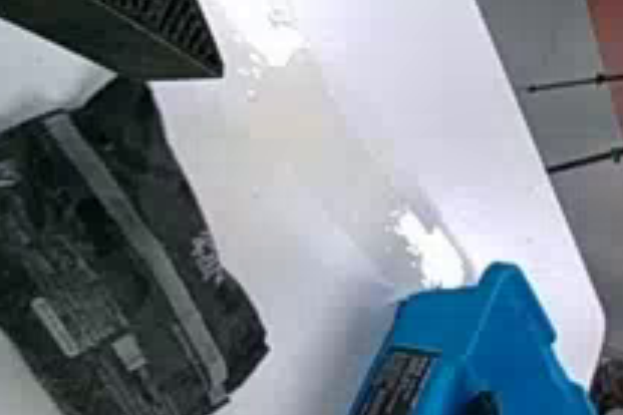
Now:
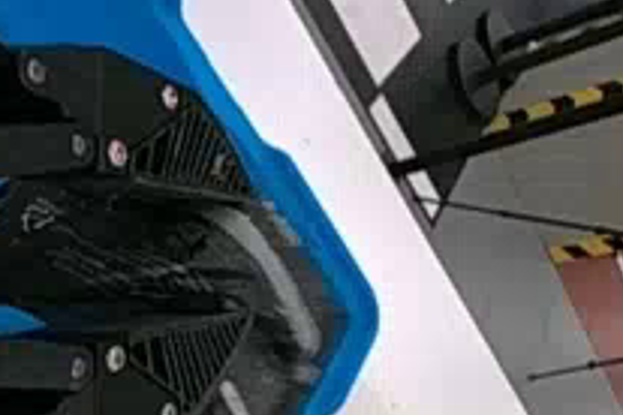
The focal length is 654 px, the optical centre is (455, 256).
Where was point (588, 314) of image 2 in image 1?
[605, 22]
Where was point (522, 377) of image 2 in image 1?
[522, 87]
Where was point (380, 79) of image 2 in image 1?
out of view
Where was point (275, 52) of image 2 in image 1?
out of view
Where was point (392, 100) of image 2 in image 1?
out of view
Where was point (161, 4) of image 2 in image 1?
out of view
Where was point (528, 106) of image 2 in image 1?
out of view
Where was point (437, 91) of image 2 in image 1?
out of view
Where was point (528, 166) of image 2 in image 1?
out of view
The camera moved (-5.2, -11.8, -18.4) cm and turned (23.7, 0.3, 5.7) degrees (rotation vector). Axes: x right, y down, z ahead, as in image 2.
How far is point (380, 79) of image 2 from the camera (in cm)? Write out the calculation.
In image 1: out of view, so can't triangulate
Depth: about 201.5 cm
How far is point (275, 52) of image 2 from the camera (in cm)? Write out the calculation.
In image 1: out of view, so can't triangulate
Depth: about 46.3 cm
